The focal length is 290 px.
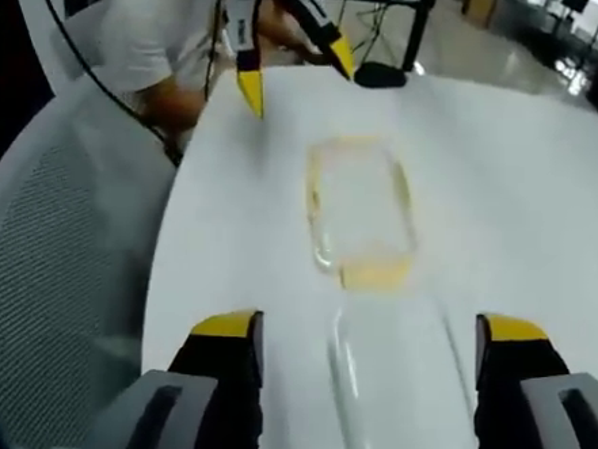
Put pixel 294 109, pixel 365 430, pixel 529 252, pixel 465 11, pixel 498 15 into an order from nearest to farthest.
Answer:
pixel 365 430 < pixel 529 252 < pixel 294 109 < pixel 498 15 < pixel 465 11

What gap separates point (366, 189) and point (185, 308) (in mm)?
232

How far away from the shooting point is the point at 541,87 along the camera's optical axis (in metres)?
2.055

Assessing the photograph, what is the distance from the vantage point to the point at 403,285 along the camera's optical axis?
254mm

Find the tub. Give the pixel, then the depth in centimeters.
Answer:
(373, 395), 20.1 centimeters

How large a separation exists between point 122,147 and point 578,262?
1.896ft

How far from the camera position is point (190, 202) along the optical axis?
0.315 meters

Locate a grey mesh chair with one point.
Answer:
(54, 266)

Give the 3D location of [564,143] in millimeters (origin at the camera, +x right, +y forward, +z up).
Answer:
(533, 380, 154)

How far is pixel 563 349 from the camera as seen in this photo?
188 mm

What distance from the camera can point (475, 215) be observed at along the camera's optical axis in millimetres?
294

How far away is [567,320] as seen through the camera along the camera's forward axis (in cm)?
20.4

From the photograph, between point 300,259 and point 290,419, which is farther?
point 300,259

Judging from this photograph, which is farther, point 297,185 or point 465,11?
point 465,11

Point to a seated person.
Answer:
(156, 29)

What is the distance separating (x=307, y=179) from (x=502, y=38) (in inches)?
193.82

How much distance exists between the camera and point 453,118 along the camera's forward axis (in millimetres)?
402

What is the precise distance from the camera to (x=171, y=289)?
0.849 ft

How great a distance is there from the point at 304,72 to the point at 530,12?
501.7 cm

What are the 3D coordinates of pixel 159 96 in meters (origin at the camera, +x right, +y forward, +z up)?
(-0.343, 0.570, 0.276)
